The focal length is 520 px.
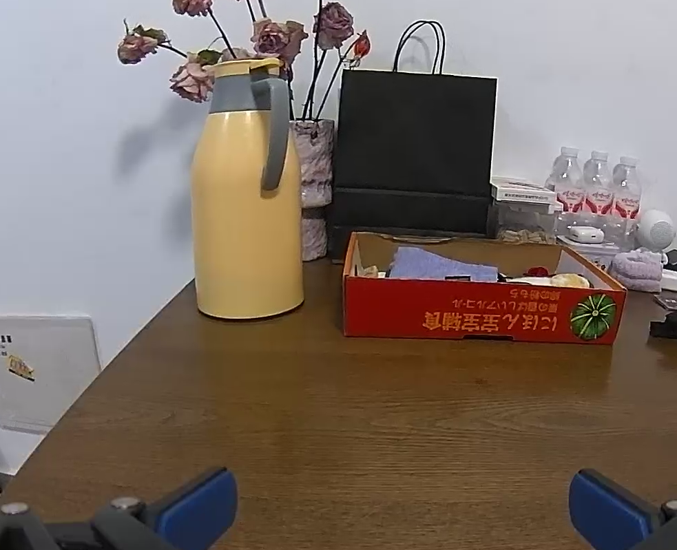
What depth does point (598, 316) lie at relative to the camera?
0.529 metres

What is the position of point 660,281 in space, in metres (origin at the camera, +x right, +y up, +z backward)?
(0.543, 0.004, -0.748)

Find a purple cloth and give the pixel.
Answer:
(436,267)

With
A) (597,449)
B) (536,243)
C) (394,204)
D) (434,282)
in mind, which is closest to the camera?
(597,449)

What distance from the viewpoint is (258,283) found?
0.599 metres

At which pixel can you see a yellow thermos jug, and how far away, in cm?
[246,193], 56.6 cm

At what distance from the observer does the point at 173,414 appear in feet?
1.345

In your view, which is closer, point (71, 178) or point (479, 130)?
point (479, 130)

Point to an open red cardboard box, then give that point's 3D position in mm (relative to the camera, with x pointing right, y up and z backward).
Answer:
(483, 318), at (158, -46, -540)

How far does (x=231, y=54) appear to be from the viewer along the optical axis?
739 millimetres

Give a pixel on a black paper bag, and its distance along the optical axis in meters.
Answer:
(414, 144), 0.797 meters

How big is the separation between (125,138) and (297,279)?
1.831ft

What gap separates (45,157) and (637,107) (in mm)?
1198

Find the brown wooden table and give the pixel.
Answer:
[404,418]

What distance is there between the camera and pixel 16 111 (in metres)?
0.934

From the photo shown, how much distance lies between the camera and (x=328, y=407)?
0.423m

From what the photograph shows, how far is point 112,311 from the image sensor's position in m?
1.040

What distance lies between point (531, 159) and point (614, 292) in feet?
1.426

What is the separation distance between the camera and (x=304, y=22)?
0.850m

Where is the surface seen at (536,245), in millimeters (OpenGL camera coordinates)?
(295, 50, -733)

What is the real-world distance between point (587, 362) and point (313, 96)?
1.823ft

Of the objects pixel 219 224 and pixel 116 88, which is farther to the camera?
pixel 116 88
